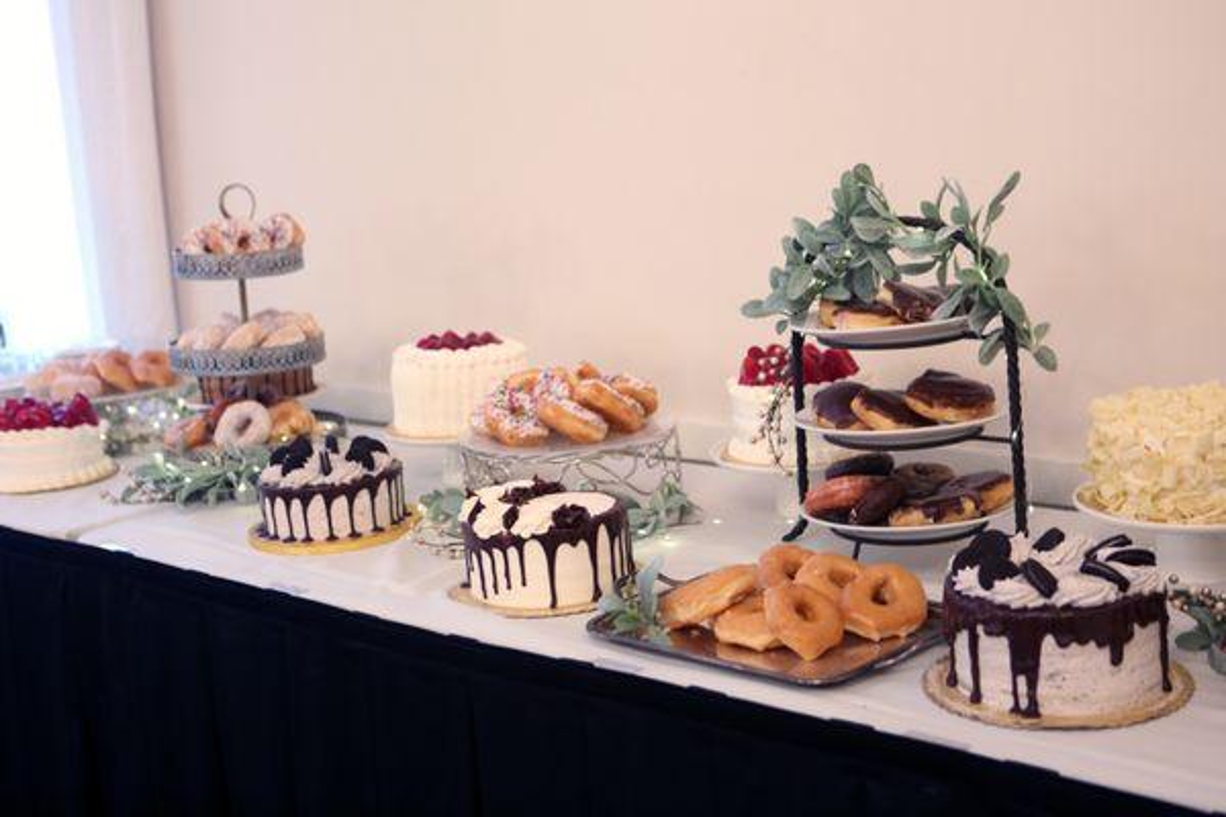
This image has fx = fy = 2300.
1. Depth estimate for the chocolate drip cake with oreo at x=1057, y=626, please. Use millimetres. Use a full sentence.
The chocolate drip cake with oreo at x=1057, y=626 lies at roughly 2202 millimetres from the camera.
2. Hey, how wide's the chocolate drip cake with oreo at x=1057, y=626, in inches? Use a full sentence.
The width of the chocolate drip cake with oreo at x=1057, y=626 is 8.5 inches.
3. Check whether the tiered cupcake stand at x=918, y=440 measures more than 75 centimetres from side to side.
No
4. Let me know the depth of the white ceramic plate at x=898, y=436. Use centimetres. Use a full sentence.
Looking through the camera, the white ceramic plate at x=898, y=436 is about 256.7 centimetres away.
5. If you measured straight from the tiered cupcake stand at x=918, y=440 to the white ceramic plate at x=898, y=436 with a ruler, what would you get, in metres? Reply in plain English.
Straight-line distance, the tiered cupcake stand at x=918, y=440 to the white ceramic plate at x=898, y=436: 0.029 metres.
